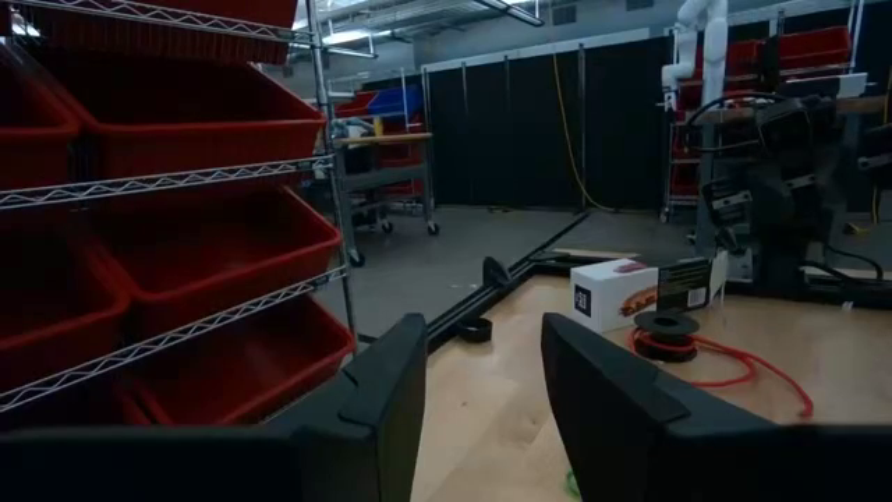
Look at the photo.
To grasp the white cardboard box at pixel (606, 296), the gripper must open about 106 millimeters.
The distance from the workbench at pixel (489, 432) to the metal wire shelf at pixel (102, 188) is 857 millimeters.
